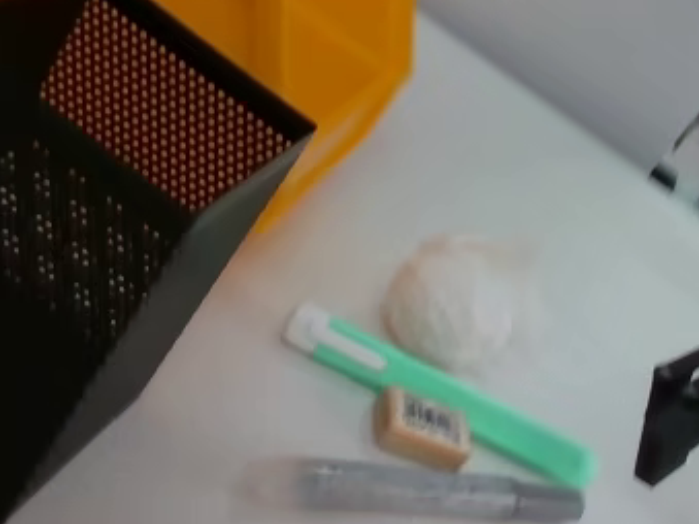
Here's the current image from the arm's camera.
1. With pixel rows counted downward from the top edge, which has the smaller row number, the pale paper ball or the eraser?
the pale paper ball
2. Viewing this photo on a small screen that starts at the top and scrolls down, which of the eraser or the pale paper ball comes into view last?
the eraser
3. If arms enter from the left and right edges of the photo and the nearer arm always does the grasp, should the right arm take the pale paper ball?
yes
